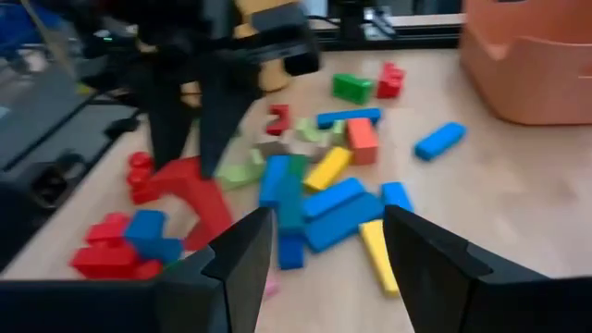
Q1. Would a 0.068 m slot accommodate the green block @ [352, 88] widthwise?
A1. Yes.

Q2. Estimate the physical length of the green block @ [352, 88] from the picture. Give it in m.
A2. 0.064 m.

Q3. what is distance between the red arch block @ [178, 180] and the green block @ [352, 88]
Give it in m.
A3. 0.354 m.

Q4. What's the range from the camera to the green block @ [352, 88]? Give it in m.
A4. 0.471 m.

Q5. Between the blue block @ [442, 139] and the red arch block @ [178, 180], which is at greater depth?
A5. The blue block.

